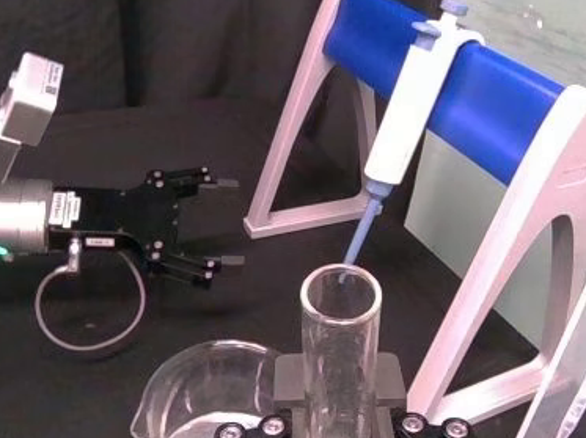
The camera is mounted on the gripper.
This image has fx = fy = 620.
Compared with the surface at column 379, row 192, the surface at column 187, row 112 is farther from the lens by 431 millimeters.
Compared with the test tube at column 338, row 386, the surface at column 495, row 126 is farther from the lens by 264 millimeters.
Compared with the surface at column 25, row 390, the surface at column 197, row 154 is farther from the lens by 325 millimeters.
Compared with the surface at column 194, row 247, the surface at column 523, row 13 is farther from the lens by 194 millimeters.
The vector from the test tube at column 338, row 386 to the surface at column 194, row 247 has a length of 517 millimeters.
